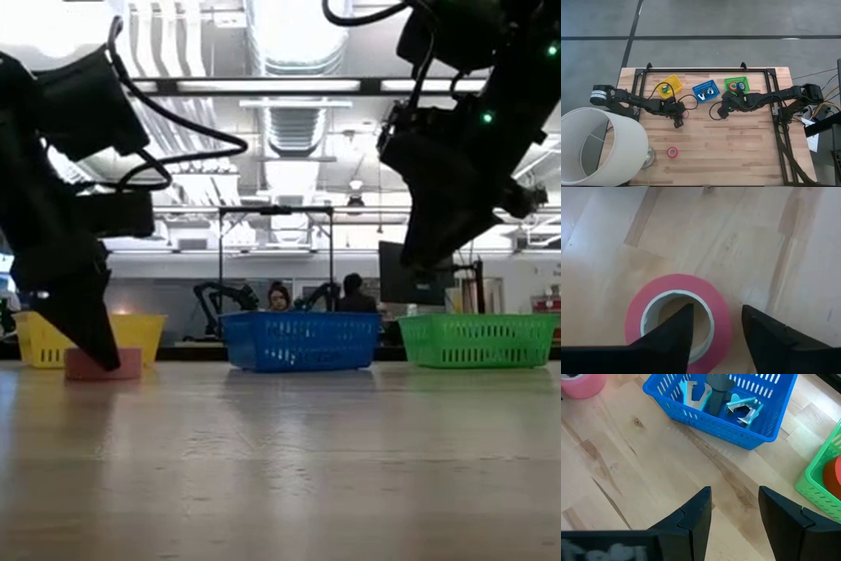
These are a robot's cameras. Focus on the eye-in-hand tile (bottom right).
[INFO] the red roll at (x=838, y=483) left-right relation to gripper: right
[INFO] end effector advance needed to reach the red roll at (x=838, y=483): 78mm
